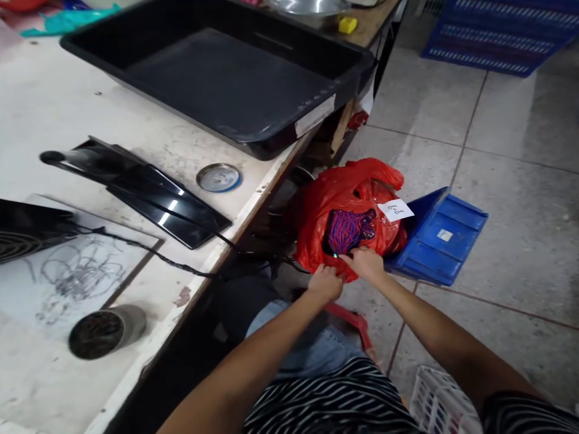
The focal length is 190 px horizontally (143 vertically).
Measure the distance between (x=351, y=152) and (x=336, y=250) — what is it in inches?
35.42

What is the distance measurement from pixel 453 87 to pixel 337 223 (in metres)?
1.59

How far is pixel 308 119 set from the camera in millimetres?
310

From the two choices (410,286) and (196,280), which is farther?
(410,286)

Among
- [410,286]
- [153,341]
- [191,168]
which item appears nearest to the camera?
[153,341]

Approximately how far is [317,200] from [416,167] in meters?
0.93

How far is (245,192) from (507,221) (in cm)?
137.0

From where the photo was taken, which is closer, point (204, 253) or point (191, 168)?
point (204, 253)

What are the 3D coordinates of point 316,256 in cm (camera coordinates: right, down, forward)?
(7.3, 13.5, 49.1)

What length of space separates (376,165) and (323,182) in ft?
0.55

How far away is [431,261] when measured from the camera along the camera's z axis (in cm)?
47.1

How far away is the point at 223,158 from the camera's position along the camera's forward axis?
0.35 m

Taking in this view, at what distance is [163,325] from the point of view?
10.88 inches

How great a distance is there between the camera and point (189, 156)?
0.37 meters

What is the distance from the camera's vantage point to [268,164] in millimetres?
339

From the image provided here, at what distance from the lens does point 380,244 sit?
0.49 m

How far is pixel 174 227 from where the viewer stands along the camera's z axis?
1.008 feet

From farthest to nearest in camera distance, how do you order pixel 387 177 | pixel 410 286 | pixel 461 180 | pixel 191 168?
pixel 461 180
pixel 410 286
pixel 387 177
pixel 191 168

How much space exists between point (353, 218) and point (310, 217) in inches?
4.80

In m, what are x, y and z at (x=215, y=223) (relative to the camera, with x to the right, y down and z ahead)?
(-0.108, 0.014, 0.309)

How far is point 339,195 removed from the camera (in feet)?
1.58

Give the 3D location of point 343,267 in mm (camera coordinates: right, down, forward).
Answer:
(150, 185, 514)

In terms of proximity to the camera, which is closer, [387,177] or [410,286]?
[387,177]
